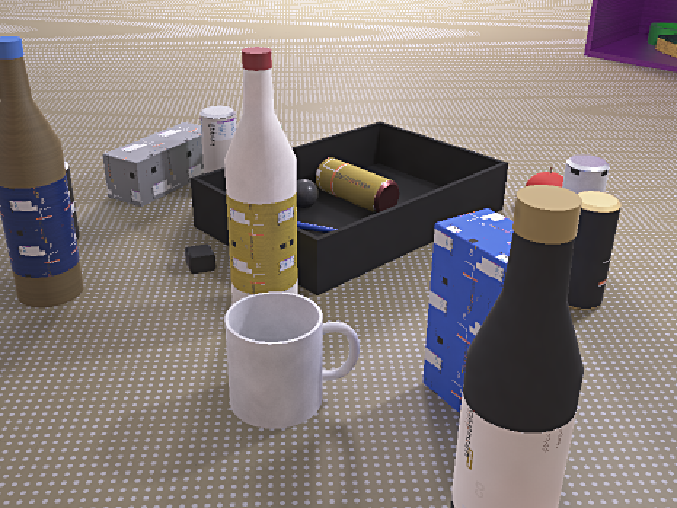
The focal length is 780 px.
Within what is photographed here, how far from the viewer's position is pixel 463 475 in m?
0.43

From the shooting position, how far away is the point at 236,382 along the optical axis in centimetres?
72.0

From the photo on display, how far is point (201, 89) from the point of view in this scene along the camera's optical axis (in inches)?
68.24

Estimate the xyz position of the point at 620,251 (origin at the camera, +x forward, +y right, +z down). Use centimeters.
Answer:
(105.9, 38.5, -0.4)

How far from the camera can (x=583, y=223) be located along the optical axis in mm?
871

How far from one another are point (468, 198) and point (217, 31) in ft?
4.66

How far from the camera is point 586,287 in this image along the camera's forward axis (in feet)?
2.96

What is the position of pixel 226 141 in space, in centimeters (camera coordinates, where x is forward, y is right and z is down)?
(115.2, -16.6, -16.6)

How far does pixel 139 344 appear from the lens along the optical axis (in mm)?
846

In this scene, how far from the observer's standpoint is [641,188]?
125.8 centimetres

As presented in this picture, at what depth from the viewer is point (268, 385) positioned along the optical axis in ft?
2.31

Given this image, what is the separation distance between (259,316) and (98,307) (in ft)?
0.82

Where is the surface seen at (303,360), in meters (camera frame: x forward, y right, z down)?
(0.702, -0.032, 0.096)

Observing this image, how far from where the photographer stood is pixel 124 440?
0.71 meters

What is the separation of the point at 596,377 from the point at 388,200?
1.420 ft
